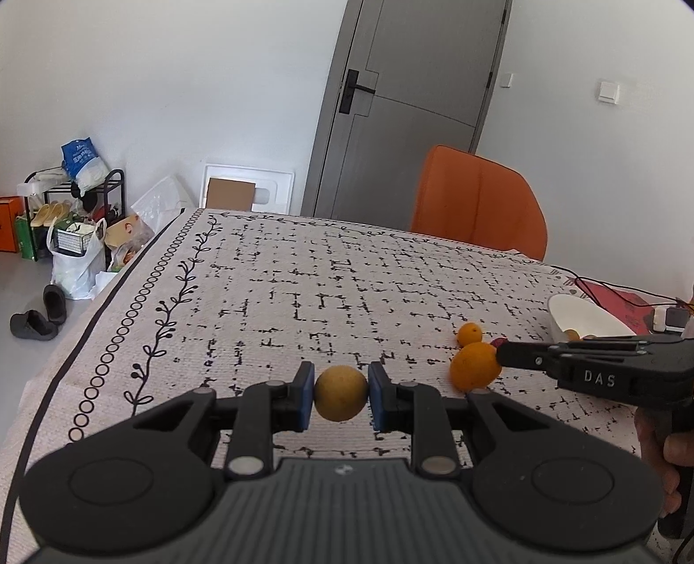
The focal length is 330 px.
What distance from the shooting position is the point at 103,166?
130.0 cm

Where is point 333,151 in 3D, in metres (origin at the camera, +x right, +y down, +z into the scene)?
(-0.068, -0.661, 1.584)

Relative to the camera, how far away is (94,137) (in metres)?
1.26

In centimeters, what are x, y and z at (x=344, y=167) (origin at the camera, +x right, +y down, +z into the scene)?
(-1.1, -59.2, 163.3)

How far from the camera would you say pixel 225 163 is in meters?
1.52

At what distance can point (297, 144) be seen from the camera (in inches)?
60.78

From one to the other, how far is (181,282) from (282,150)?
1.44 metres

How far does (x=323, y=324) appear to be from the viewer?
0.28 m

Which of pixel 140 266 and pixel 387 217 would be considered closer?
pixel 140 266

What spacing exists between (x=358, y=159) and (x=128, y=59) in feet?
4.51

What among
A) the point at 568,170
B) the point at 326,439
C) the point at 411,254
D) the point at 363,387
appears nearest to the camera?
the point at 363,387

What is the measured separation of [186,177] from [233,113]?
0.41 meters

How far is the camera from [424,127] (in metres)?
1.58

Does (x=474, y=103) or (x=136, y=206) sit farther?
(x=474, y=103)

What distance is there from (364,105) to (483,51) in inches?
31.32

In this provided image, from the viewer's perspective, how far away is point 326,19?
122.3cm

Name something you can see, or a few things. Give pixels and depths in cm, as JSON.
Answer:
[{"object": "patterned tablecloth", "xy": [302, 297], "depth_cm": 30.4}, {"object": "round yellow-brown fruit", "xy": [341, 393], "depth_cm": 12.2}]

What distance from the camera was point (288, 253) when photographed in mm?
378
